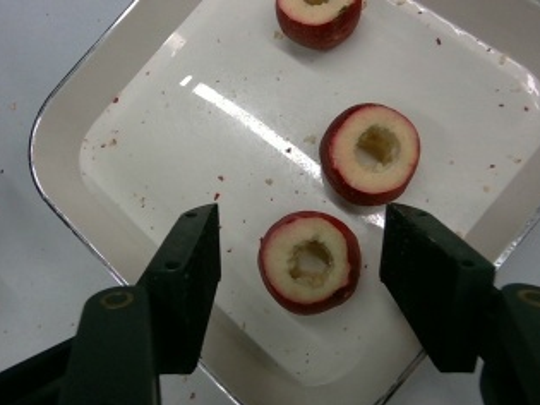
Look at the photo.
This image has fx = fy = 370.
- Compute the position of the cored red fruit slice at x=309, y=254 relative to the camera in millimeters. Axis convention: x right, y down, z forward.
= (12, 15, 112)
